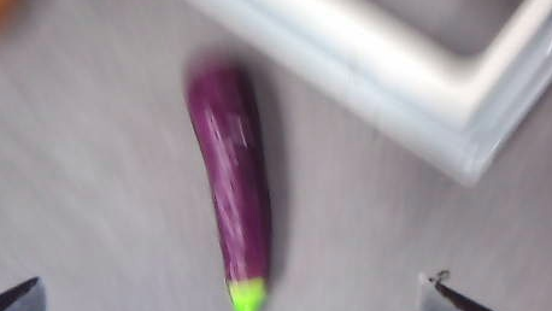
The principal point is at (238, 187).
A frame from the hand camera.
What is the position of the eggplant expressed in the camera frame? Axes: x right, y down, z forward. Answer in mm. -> (-12, -61, 338)
